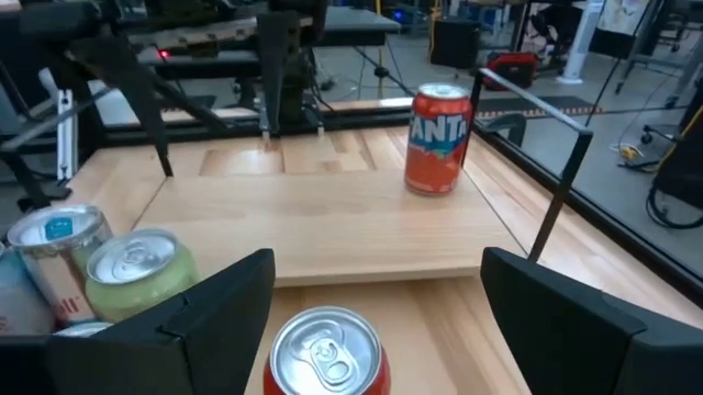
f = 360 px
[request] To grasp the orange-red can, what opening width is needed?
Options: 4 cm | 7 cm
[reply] 7 cm
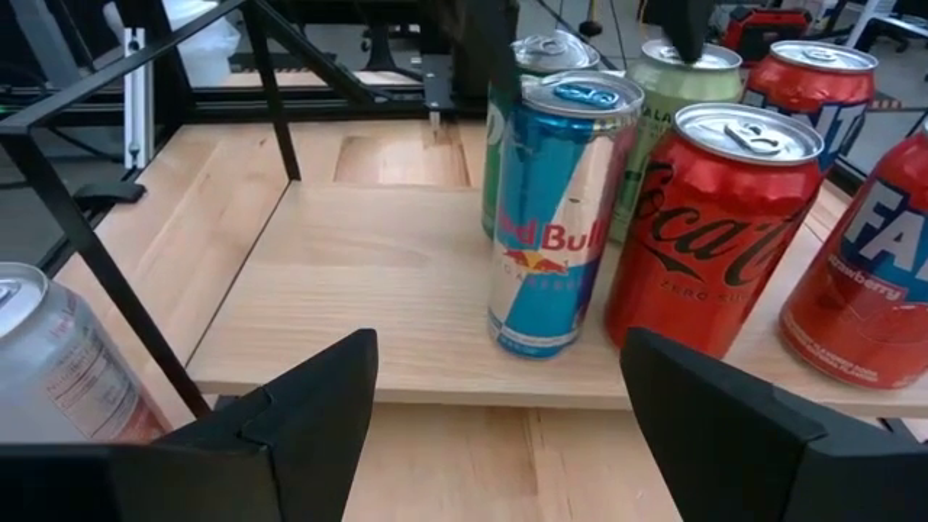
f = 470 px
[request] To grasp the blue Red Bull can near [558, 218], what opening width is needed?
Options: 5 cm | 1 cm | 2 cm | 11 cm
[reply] 5 cm
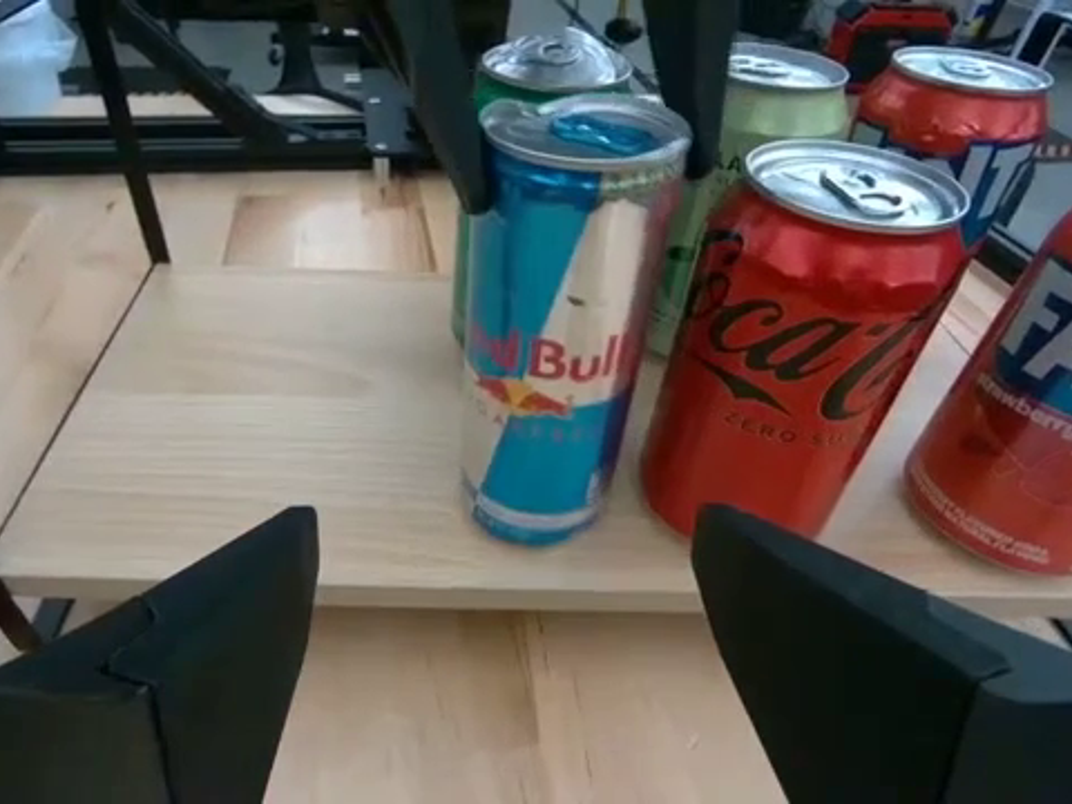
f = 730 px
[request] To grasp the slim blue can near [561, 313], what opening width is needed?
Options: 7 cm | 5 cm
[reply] 5 cm
